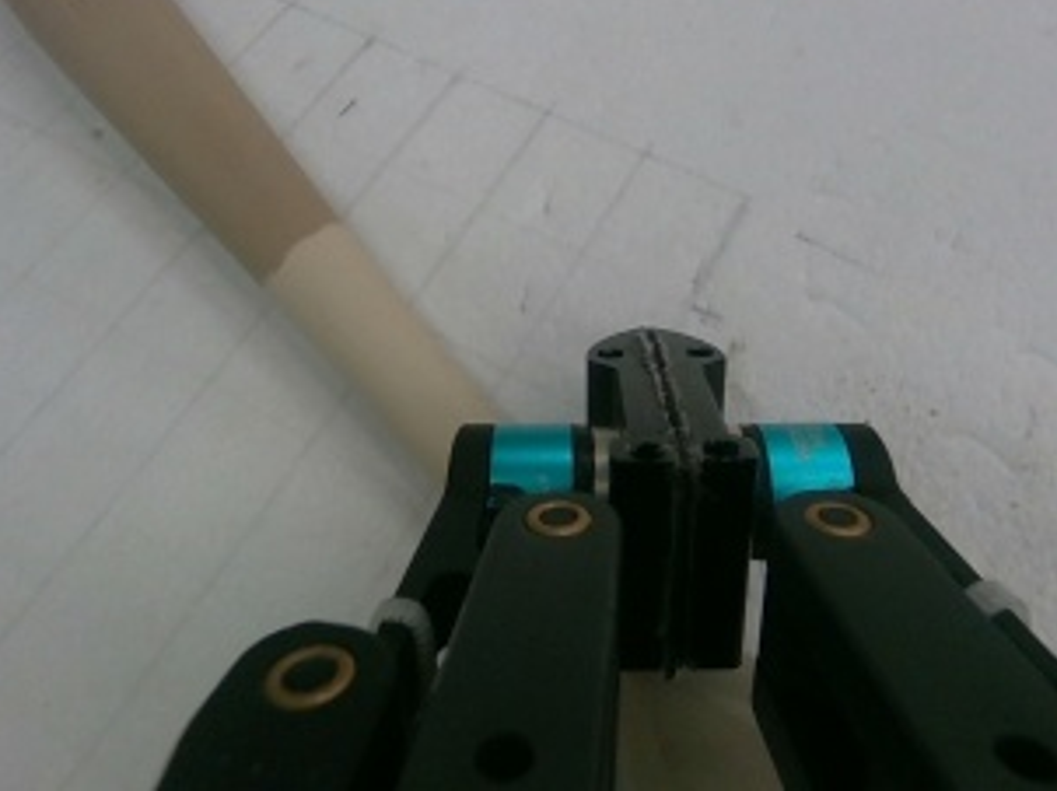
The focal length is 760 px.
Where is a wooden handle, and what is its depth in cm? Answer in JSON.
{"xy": [211, 176], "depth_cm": 12.8}
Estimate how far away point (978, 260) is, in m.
0.126
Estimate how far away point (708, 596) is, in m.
0.075
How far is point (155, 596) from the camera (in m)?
0.103
